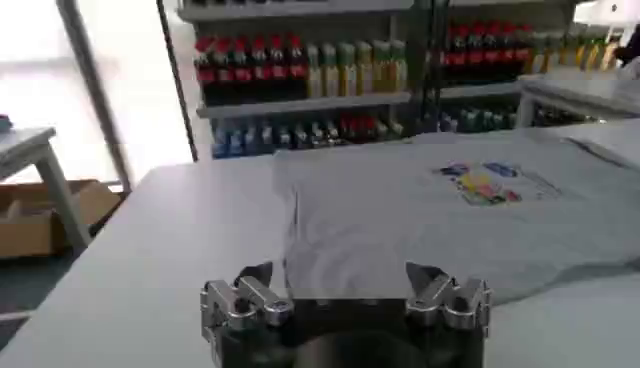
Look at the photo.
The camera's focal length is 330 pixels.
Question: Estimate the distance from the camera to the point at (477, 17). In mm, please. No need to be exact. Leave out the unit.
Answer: 1616

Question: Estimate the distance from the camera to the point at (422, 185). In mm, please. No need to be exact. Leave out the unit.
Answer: 507

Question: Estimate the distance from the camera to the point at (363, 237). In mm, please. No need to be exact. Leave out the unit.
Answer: 399

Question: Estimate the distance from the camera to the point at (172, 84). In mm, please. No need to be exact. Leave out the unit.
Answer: 1861

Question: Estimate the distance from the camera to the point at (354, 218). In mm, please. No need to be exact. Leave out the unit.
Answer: 436

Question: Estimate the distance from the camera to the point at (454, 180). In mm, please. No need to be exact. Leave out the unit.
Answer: 515

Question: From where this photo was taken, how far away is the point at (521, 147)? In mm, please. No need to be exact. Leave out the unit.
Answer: 620

